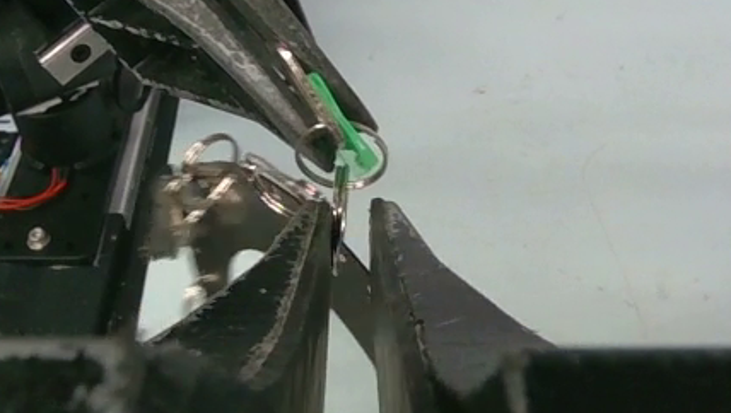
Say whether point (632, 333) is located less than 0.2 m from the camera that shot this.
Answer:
No.
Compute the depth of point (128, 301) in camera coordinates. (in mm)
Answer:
467 mm.
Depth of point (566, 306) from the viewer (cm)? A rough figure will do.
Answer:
47 cm.
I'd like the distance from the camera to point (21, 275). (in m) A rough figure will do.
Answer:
0.46 m.
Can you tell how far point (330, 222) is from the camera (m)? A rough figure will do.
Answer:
0.13 m.
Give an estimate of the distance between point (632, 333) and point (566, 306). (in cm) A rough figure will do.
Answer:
4 cm.
